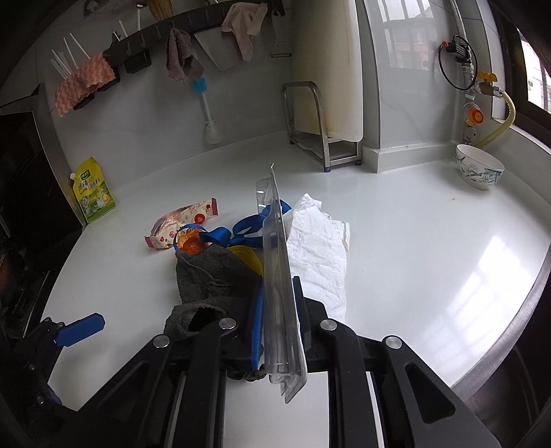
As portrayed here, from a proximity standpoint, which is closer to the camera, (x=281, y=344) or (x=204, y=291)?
(x=281, y=344)

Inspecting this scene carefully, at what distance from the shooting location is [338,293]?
0.500 feet

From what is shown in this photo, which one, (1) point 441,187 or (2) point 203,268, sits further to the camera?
(1) point 441,187

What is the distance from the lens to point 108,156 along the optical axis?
16.63 inches

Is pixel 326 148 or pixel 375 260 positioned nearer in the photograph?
pixel 375 260

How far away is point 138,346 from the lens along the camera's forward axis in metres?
0.170

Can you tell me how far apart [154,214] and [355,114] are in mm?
406

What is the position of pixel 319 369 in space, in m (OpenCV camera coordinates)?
(0.016, 0.050, 0.066)

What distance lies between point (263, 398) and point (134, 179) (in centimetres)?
60.4

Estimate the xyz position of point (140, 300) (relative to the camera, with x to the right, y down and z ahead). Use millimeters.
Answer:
(-173, 83, 219)

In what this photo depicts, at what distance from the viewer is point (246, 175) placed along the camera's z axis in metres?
0.423

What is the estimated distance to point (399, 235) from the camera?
0.740 feet

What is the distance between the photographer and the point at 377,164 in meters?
0.332

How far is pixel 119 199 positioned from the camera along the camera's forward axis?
1.621ft

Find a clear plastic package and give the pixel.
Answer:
(279, 276)

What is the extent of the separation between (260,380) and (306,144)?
1.446 ft

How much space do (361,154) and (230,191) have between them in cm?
25.9

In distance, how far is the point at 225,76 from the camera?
38.7 cm
